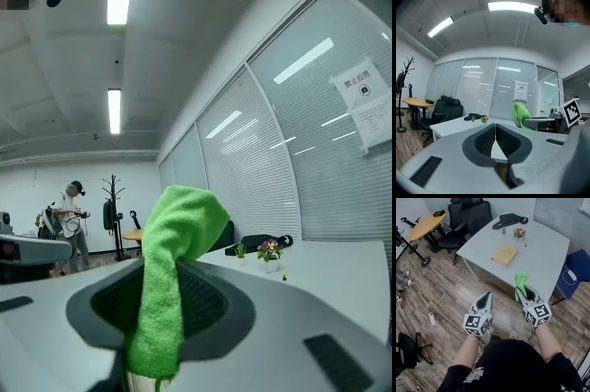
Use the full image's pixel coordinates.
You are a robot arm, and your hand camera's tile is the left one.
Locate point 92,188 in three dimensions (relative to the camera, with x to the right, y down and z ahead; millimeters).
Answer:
(-2602, -191, 2814)

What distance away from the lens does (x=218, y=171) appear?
1.69 m

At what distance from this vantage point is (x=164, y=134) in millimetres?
3047

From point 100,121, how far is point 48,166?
6.396 ft

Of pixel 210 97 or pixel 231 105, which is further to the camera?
pixel 210 97

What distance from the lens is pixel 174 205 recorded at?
0.387ft

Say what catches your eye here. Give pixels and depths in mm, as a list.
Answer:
- person (67, 221): 1361 mm

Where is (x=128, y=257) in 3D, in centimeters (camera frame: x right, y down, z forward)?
(-146.2, 141.5, 263.1)

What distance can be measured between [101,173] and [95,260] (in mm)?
2197

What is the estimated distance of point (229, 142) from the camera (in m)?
1.46

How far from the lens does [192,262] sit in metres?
0.10

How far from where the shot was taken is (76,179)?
2623 millimetres

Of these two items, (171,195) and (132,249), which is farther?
(132,249)

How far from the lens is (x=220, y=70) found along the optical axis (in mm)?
1319

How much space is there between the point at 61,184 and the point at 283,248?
14.267ft

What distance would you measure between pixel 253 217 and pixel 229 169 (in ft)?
1.87

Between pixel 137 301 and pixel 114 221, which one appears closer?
pixel 137 301

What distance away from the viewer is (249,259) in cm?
78.7
